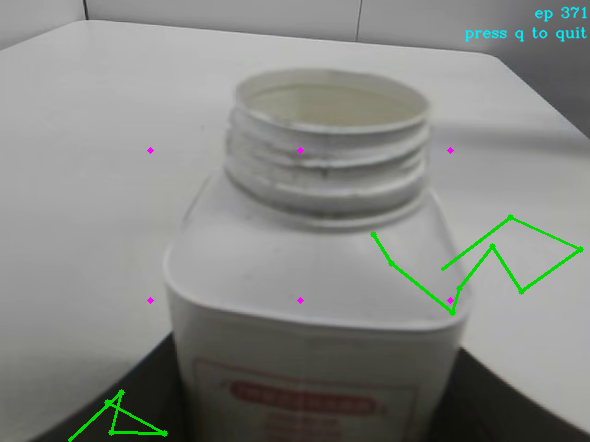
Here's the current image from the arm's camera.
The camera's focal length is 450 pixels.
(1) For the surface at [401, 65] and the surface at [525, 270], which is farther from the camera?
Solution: The surface at [401, 65].
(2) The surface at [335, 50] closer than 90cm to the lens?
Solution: Yes.
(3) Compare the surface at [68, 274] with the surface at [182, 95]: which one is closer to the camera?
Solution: The surface at [68, 274].
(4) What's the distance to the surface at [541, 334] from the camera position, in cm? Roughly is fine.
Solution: 22cm.
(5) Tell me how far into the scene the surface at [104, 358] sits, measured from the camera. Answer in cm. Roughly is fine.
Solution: 19cm.
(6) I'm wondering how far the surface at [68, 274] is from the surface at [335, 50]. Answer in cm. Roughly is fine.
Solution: 48cm.
